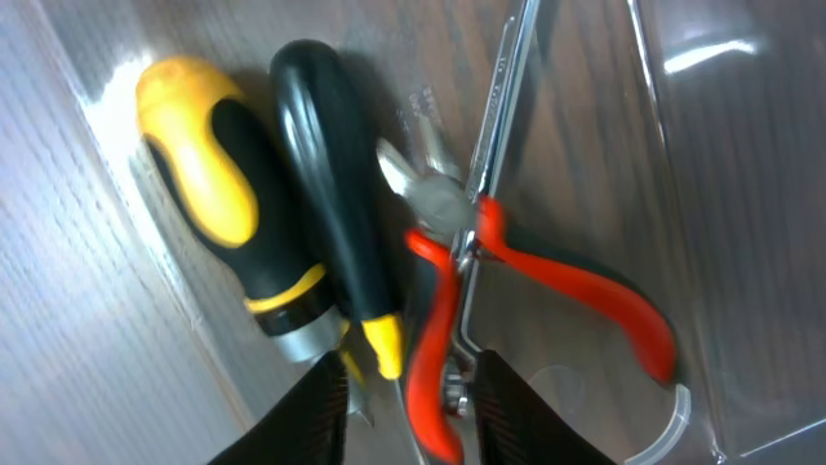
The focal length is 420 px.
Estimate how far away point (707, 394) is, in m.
0.15
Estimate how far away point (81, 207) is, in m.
0.13
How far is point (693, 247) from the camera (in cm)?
14.0
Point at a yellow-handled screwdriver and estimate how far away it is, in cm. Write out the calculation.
Pixel: (204, 134)
Opposite edges: (194, 232), (287, 185)
Span in the image = sqrt((287 - 194)^2 + (232 - 185)^2) = 104 px
Physical span ≈ 2.5 cm
Distance from the camera = focal length * physical span / span in the image = 420 * 2.5 / 104 = 10.1 cm
